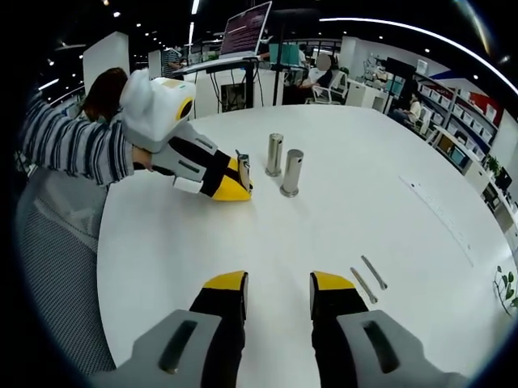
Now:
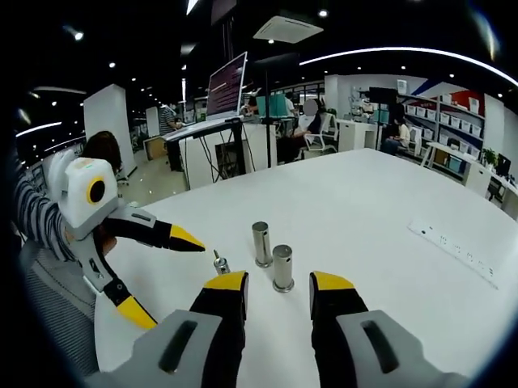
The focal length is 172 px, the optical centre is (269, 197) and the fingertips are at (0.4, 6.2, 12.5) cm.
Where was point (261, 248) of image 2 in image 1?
[273, 158]
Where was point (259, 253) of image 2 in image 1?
[270, 163]
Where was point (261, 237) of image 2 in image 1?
[276, 146]
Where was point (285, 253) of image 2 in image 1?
[297, 154]
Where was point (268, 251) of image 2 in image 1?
[278, 162]
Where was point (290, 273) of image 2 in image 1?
[297, 179]
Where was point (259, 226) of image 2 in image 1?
[276, 135]
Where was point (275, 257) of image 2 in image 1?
[287, 160]
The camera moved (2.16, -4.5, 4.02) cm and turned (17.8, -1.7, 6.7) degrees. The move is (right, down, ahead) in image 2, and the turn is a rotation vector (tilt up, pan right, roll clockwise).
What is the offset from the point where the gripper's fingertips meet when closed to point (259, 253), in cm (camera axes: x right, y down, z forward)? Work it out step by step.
Same point in image 1: (270, 163)
Lens distortion: too large to triangulate
Depth ≈ 20.8 cm
Right of the camera ≈ -1.2 cm
Down from the camera ≈ 7.0 cm
From the fingertips = (right, down, depth) − fingertips = (-1.2, 7.0, 20.8) − (0.4, 6.2, 12.5) = (-1.6, 0.8, 8.3) cm
Between the fingers? no
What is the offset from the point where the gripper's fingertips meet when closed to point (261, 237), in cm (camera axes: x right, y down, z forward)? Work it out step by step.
Same point in image 1: (276, 146)
Lens distortion: too large to triangulate
Depth ≈ 19.5 cm
Right of the camera = (x − centre x) × depth ÷ focal length = (261 − 269) × 19.5 ÷ 172 = -0.9 cm
Down from the camera = (y − centre y) × depth ÷ focal length = (237 − 197) × 19.5 ÷ 172 = 4.5 cm
From the fingertips = (right, down, depth) − fingertips = (-0.9, 4.5, 19.5) − (0.4, 6.2, 12.5) = (-1.3, -1.7, 7.0) cm
Between the fingers? no
